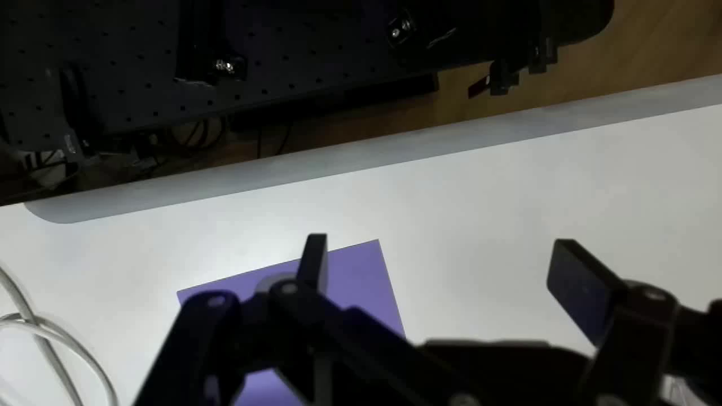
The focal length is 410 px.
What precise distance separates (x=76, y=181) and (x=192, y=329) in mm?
496

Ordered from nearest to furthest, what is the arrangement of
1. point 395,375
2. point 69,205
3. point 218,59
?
point 395,375 < point 218,59 < point 69,205

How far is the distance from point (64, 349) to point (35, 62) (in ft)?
1.102

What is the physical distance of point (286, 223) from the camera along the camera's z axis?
48.5 cm

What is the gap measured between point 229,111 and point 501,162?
12.16 inches

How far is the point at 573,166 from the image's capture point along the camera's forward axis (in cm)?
48.7

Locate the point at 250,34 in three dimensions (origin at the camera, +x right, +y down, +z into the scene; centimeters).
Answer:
(-11.4, -17.1, 41.6)

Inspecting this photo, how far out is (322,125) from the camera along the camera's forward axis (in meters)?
1.185

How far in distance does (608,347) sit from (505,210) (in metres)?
0.423

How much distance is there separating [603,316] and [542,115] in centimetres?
40.6

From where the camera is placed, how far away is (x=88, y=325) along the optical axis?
502 millimetres

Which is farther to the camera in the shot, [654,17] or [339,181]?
[654,17]

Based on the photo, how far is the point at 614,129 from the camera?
483mm

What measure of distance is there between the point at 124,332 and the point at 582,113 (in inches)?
23.84

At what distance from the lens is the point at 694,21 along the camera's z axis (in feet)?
3.927

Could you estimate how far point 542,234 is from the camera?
499 millimetres

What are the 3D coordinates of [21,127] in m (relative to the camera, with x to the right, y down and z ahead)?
(-0.351, -0.079, 0.425)

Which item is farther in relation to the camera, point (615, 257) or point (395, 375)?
point (615, 257)

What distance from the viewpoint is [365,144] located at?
0.476m

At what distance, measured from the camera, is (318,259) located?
0.136 meters

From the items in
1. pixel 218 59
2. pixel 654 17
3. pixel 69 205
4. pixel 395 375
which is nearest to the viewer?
pixel 395 375

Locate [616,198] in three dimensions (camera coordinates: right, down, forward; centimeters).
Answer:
(30.2, -0.8, 49.5)

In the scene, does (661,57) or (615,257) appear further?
(661,57)
